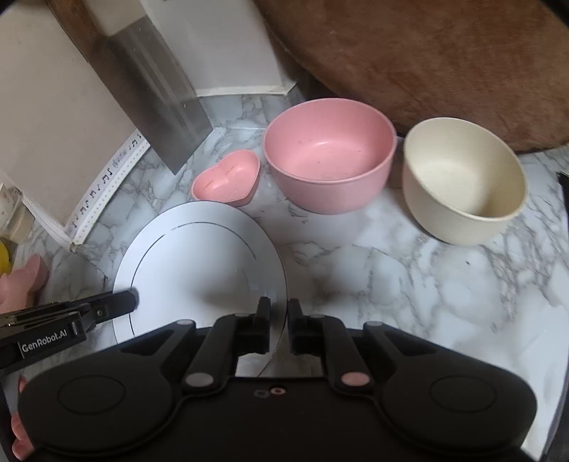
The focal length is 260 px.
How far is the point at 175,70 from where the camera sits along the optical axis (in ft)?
0.837

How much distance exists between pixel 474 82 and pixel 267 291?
0.819 ft

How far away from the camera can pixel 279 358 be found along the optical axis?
0.182m

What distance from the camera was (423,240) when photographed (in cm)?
19.9

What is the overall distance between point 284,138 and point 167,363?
0.729 feet

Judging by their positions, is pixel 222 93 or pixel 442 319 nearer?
pixel 442 319

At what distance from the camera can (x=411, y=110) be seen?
0.216 meters

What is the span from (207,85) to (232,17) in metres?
0.112

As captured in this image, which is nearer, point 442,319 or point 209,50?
point 442,319

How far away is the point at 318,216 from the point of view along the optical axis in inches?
9.21

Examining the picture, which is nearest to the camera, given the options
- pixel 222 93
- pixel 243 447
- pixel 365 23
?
pixel 243 447

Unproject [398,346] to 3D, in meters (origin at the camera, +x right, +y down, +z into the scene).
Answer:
(0.038, 0.034, 0.074)

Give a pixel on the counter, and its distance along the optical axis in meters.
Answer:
(408,277), 0.188 meters

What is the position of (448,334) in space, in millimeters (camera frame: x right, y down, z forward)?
(127, 69, 159)

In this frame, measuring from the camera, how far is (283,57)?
0.764 feet

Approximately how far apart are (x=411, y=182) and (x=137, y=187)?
11.31 inches

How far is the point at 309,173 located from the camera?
0.253m

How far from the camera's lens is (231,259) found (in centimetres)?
18.3
